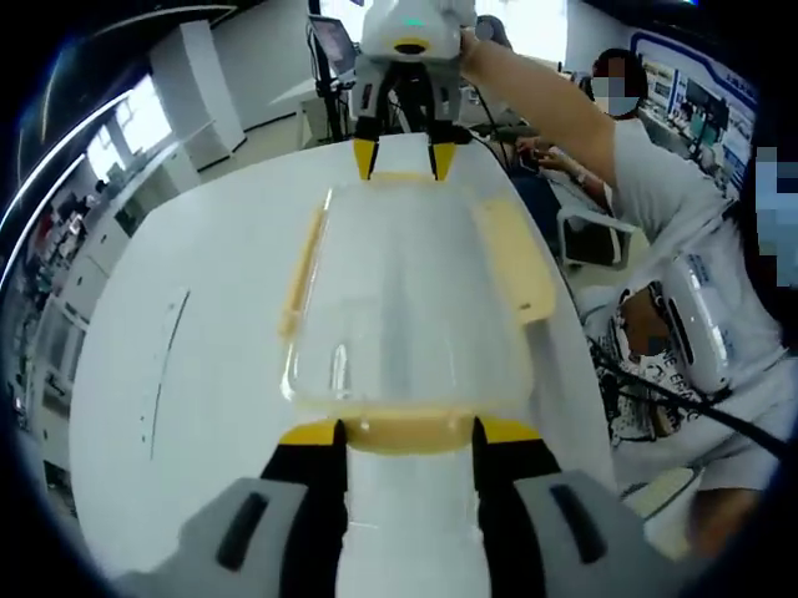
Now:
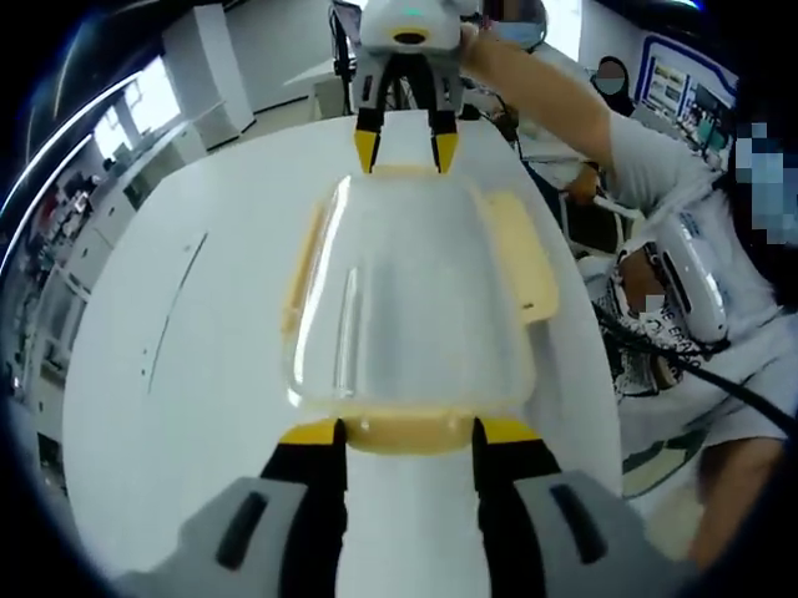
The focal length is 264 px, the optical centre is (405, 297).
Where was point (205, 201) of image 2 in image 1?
[186, 248]
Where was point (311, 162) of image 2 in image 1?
[290, 206]
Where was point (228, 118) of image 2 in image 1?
[218, 138]
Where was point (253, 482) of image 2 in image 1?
on the gripper
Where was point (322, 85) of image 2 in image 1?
[308, 103]
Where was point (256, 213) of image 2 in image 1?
[235, 271]
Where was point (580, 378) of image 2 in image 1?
[574, 455]
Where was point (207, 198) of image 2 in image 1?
[189, 246]
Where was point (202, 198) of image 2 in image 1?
[184, 245]
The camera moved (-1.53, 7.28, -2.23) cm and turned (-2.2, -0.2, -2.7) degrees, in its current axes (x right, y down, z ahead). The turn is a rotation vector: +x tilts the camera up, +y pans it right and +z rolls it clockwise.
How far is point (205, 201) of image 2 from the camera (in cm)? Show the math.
Match in image 1: (186, 248)
Lens distortion: too large to triangulate
Depth by eye ≈ 43.3 cm
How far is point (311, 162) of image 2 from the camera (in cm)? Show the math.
Match in image 1: (290, 206)
Lens distortion: too large to triangulate
Depth by eye ≈ 44.5 cm
